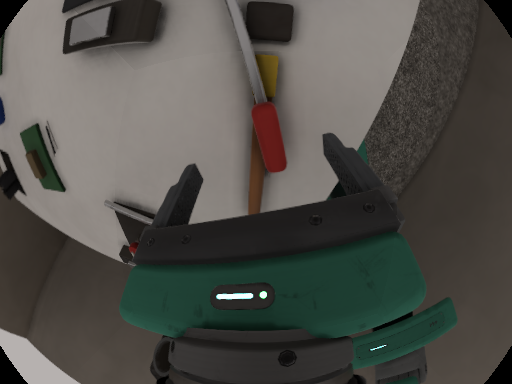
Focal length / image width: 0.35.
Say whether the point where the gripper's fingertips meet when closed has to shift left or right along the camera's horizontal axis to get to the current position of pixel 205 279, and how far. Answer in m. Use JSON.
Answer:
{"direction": "left", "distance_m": 0.018}

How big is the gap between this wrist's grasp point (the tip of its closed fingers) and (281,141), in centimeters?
6.1

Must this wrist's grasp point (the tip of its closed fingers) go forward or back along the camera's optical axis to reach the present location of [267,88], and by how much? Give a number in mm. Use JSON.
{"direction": "forward", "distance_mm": 27}

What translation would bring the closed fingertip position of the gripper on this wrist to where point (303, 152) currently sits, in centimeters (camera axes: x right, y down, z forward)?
(6.7, -2.8, 10.2)

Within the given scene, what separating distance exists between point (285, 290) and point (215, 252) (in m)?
0.028

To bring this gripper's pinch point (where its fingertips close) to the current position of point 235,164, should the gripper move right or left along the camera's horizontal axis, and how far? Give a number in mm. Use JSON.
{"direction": "left", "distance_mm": 33}

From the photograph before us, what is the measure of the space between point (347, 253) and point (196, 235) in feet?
0.181

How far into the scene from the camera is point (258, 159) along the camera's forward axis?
24.2cm

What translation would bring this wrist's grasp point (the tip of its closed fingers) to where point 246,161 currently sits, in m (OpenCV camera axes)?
(-0.016, -0.016, 0.115)

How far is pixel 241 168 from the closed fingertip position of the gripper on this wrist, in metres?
0.126

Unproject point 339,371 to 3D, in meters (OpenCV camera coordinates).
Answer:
(0.022, 0.046, 0.026)

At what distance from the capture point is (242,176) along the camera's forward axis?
28.3cm

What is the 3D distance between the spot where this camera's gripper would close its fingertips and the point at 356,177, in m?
0.084

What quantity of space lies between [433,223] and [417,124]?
0.720 m

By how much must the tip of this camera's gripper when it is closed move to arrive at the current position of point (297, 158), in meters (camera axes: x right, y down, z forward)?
(0.059, -0.020, 0.109)

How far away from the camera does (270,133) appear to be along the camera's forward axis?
0.611 feet

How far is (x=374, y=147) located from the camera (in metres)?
0.993

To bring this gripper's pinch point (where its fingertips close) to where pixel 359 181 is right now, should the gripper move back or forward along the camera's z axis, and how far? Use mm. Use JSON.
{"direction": "back", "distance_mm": 65}

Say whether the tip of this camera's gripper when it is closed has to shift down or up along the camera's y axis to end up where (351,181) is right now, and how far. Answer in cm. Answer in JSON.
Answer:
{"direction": "down", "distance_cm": 2.3}

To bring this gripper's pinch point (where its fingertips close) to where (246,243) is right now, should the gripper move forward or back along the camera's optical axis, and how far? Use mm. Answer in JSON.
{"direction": "back", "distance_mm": 90}
